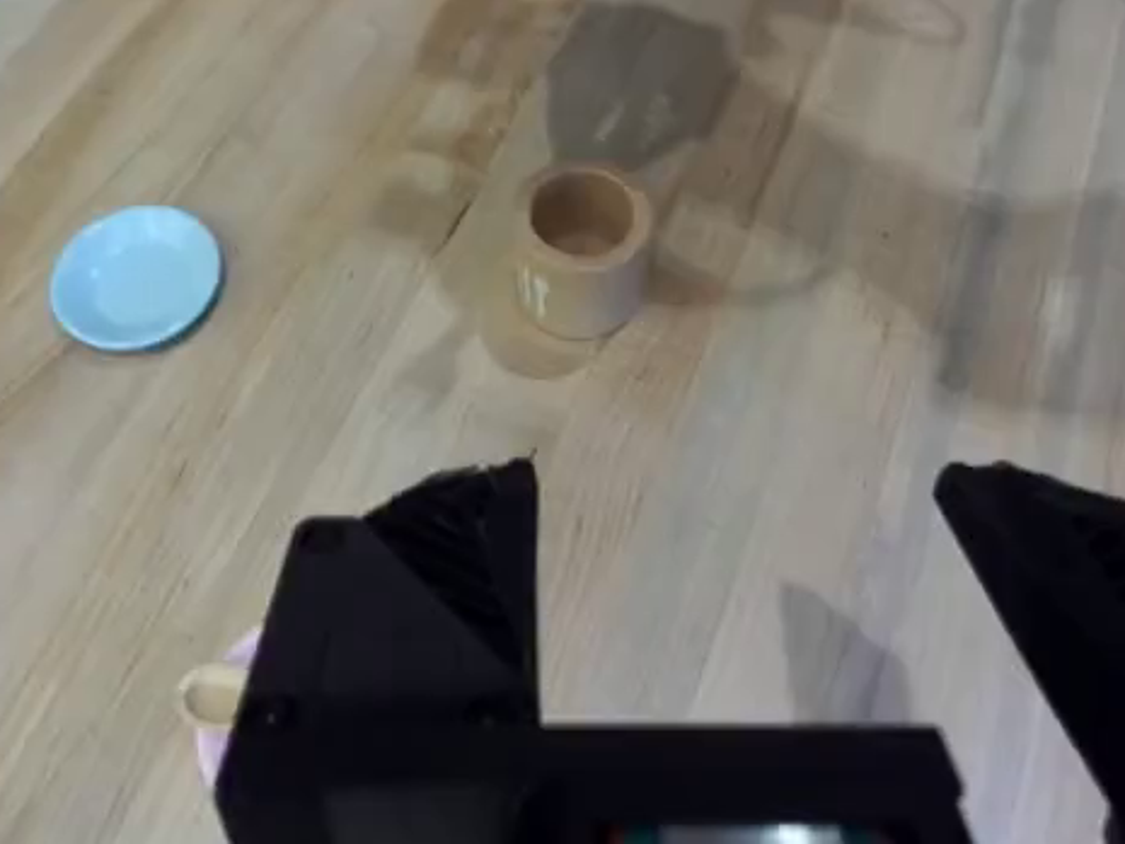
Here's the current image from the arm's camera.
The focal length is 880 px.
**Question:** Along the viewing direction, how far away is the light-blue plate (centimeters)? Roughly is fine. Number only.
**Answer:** 42

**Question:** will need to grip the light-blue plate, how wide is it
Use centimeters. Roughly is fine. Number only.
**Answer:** 8

